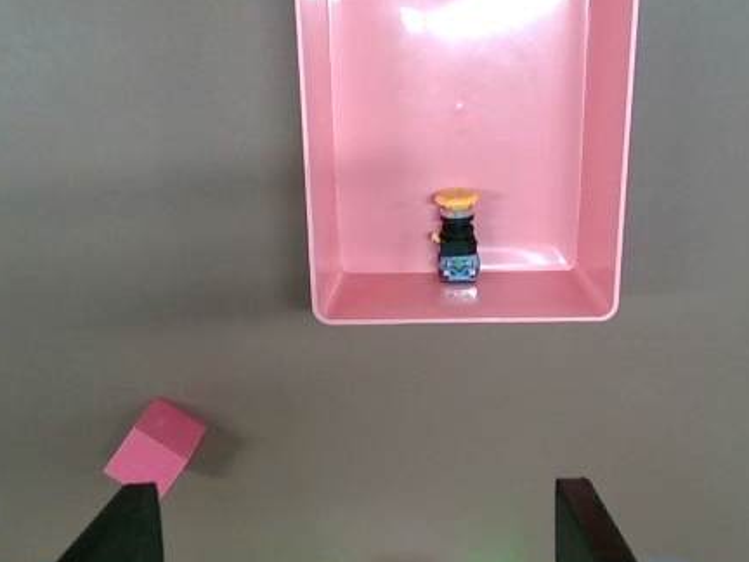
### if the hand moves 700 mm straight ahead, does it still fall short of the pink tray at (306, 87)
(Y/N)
N.

